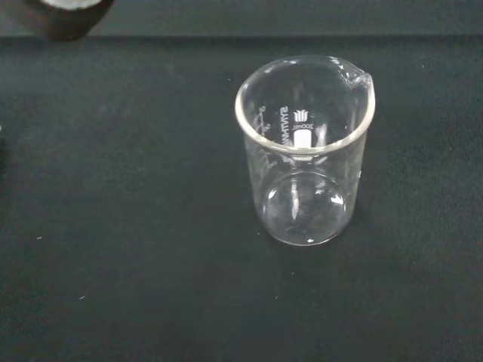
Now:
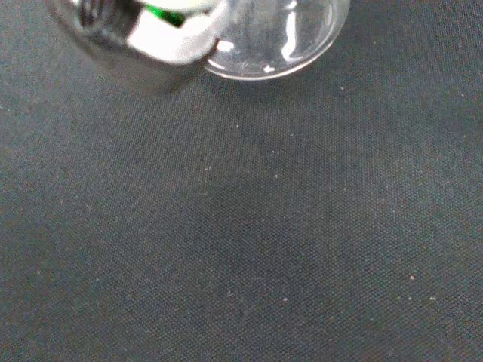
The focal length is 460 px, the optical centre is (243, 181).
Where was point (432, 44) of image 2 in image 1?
[393, 229]
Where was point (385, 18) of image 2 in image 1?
[368, 211]
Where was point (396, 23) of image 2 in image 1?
[374, 215]
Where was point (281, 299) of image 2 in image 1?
out of view
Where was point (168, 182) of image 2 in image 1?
[249, 304]
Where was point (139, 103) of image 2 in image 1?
[231, 256]
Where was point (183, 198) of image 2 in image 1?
[257, 314]
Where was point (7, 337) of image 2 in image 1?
out of view
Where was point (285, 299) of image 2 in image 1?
out of view
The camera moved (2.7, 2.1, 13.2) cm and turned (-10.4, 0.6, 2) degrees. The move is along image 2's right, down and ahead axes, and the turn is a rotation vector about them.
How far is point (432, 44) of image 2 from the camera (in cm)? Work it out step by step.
In image 1: (393, 229)
Lens distortion: small
Corrected for the turn = (393, 229) rotated by (10.4, -0.6, -2) degrees = (388, 140)
Parallax in y = 140 − 44 = 96 px
Pixels from centre = 140 − 181 = -41 px
Depth = (focal length × move down − pixels from centre × move ahead) ÷ parallax = (460 × 2.1 − (-41) × 13.2) ÷ 96 = (966 − (-541.2)) ÷ 96 = 1507.2 ÷ 96 = 15.7 cm
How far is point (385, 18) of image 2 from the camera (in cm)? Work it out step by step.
In image 1: (368, 211)
Lens distortion: small
Corrected for the turn = (368, 211) rotated by (10.4, -0.6, -2) degrees = (363, 123)
Parallax in y = 123 − 18 = 105 px
Pixels from centre = 123 − 181 = -58 px
Depth = (focal length × move down − pixels from centre × move ahead) ÷ parallax = (460 × 2.1 − (-58) × 13.2) ÷ 105 = (966 − (-765.6)) ÷ 105 = 1731.6 ÷ 105 = 16.5 cm
